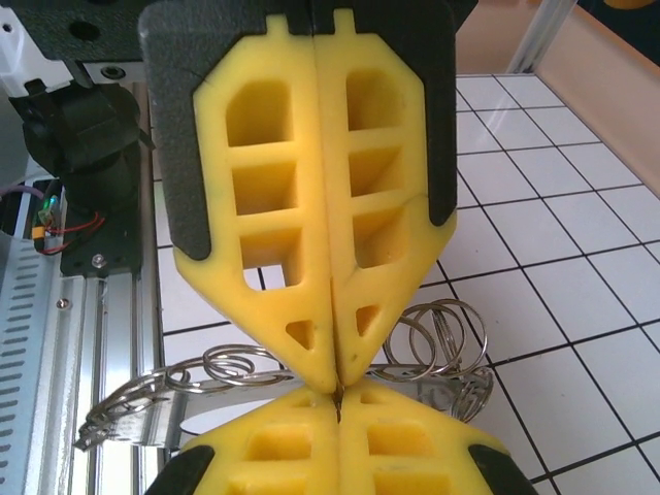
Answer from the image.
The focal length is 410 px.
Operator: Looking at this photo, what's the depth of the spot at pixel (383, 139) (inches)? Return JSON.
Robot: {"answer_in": 2.8}
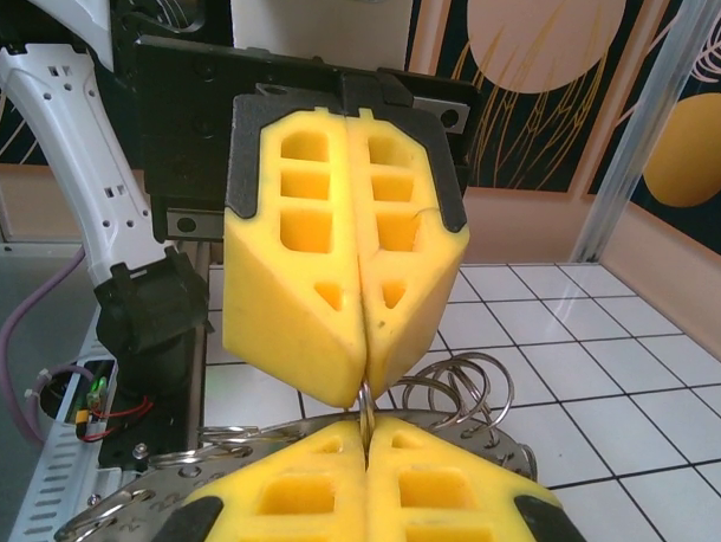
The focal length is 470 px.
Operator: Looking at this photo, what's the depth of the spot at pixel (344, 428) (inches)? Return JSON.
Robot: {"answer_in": 3.3}
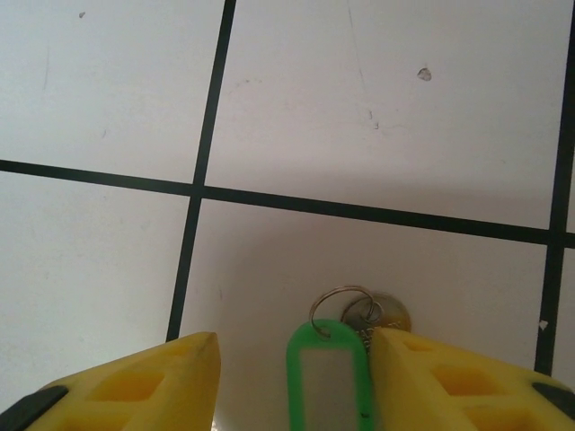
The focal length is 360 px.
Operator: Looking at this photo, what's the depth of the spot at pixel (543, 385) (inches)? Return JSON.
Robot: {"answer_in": 2.5}
